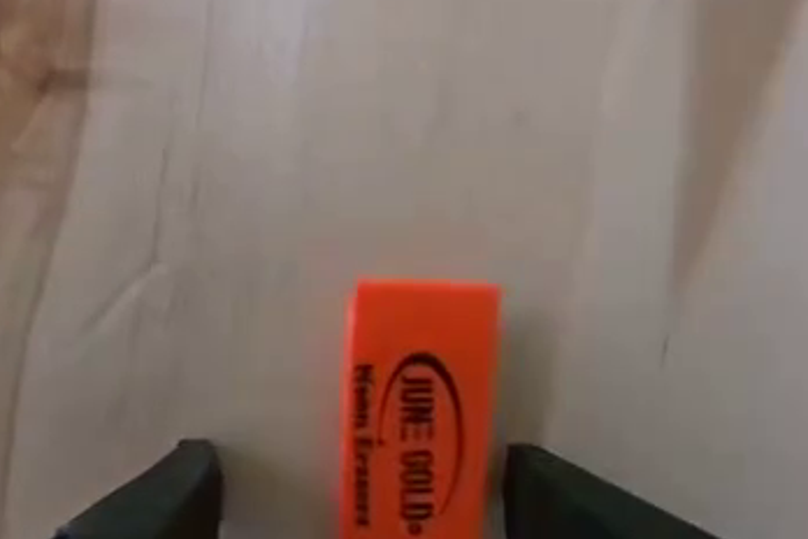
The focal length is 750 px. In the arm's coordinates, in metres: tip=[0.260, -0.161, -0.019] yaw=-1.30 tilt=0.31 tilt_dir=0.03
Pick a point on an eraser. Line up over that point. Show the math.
Eraser: pixel (421, 442)
Spot straight below the gripper: (376, 481)
Gap right in the picture ≈ 0.006 m
Gap up in the picture ≈ 0.007 m
Picture right, in the arm's axes = (cos(yaw), sin(yaw)) = (cos(-1.30), sin(-1.30)) = (0.267, -0.964)
Picture up, in the arm's axes = (-sin(yaw), cos(yaw)) = (0.964, 0.267)
Move = gap right · picture right + gap up · picture up = 0.006 · (0.267, -0.964) + 0.007 · (0.964, 0.267) = (0.008, -0.004) m
Target = tip + move = (0.260, -0.161) + (0.008, -0.004) = (0.268, -0.165) m
Length of the move = √(0.008² + (-0.004)²) = 0.009 m
Lined up to begin with (within 0.02 m)? 0.009 < 0.02, so yes
